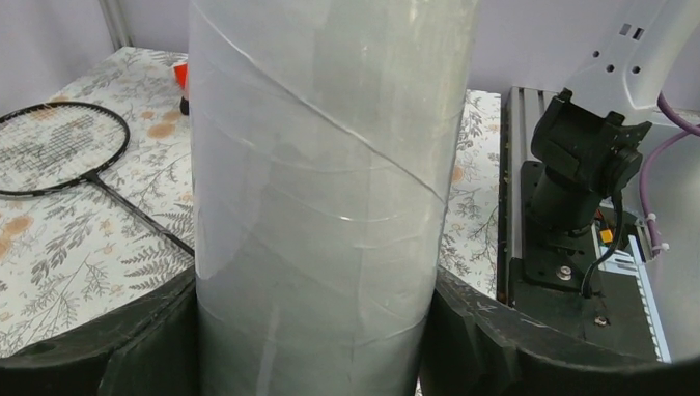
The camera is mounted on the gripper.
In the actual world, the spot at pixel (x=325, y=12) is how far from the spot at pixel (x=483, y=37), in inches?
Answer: 28.0 in
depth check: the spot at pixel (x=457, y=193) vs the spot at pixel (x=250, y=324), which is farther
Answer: The spot at pixel (x=457, y=193)
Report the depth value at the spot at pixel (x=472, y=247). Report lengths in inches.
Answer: 18.9 in
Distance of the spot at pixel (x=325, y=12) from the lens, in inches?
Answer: 2.8 in
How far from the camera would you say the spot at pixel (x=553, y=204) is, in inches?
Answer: 18.4 in
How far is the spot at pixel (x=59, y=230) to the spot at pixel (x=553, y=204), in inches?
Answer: 21.0 in
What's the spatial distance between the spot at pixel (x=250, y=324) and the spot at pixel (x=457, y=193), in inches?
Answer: 18.9 in
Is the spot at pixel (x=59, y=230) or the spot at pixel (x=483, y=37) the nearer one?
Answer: The spot at pixel (x=59, y=230)
